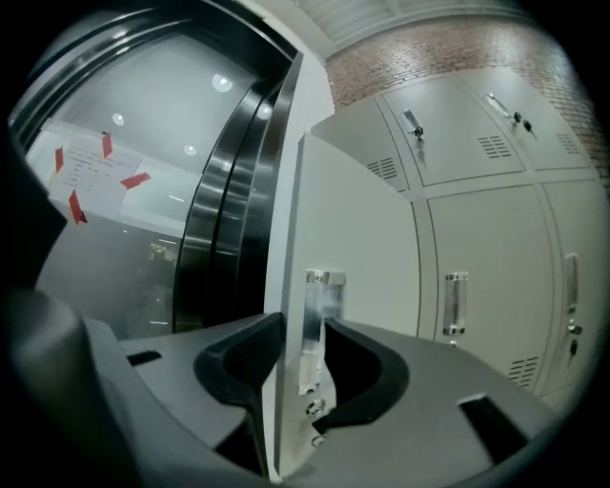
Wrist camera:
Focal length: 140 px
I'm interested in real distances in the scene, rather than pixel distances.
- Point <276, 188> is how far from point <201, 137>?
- 40.4 cm.
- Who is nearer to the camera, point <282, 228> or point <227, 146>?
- Point <282, 228>.
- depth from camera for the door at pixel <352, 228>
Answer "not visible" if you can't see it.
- 13.4 cm.
